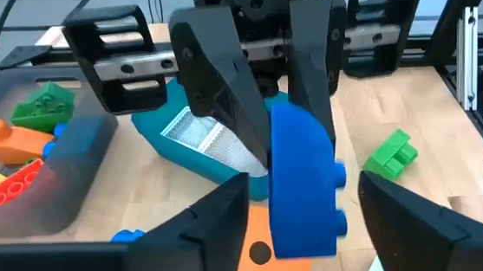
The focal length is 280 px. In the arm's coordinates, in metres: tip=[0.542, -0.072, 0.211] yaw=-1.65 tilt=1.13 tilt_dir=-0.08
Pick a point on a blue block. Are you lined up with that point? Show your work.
Blue block: at (307, 221)
Going straight down, the gripper lands at: (302, 180)
Error right in the image ≈ 0.000 m
Error up in the image ≈ -0.024 m
Image right, in the arm's axes = (cos(yaw), sin(yaw)) = (cos(-1.65), sin(-1.65)) = (-0.079, -0.997)
Image up, in the arm's axes = (-sin(yaw), cos(yaw)) = (0.997, -0.079)
Move = error right × image right + error up × image up = 0.000 × (-0.079, -0.997) + (-0.024) × (0.997, -0.079) = (-0.024, 0.002) m
Target = tip + move = (0.542, -0.072) + (-0.024, 0.002) = (0.518, -0.070) m
Length of the move = √((-0.024)² + 0.002²) = 0.024 m
Lined up (within 0.02 m)? 0.024 ≥ 0.02, so no
